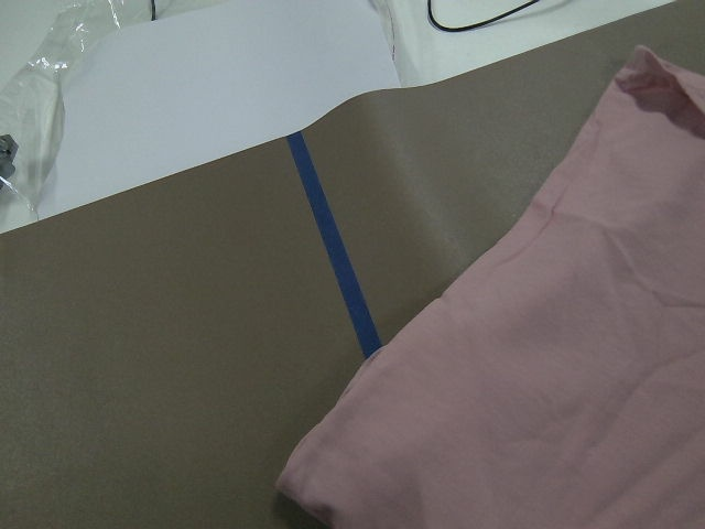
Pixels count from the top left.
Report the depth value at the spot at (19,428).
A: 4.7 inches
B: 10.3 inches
B
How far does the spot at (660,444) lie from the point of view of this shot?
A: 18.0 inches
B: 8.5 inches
B
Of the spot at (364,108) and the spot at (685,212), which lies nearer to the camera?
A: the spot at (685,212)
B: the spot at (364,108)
A
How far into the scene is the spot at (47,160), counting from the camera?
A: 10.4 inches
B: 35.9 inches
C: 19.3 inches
C
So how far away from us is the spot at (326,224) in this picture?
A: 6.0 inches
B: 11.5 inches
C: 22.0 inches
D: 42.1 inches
B
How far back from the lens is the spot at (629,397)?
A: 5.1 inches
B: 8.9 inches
B
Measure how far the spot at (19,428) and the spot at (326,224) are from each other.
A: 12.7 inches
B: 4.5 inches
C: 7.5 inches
C
